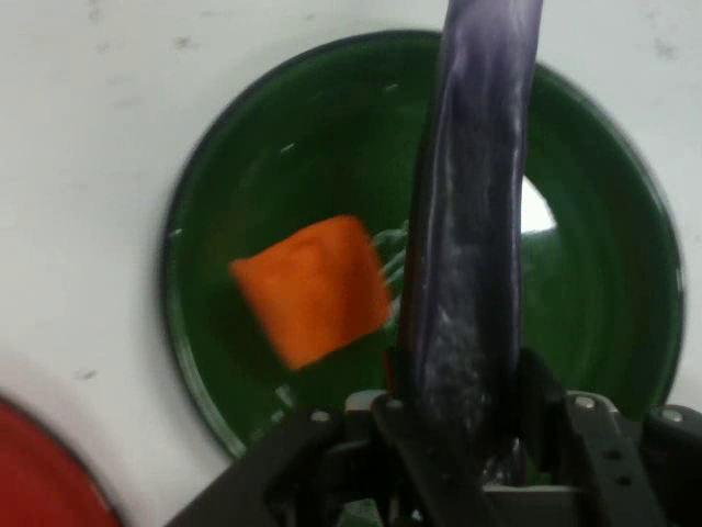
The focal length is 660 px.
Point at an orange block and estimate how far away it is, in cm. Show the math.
Location: (312, 287)
Edges: (260, 318), (379, 258)
Size in the image = √((379 - 260)² + (318 - 258)²) = 133 px
Physical size ≈ 5.1 cm
Distance = focal length × physical size / size in the image = 660 × 5.1 / 133 = 25.3 cm
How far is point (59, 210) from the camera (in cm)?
30.4
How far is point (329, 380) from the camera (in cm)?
30.0
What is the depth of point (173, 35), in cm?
31.7
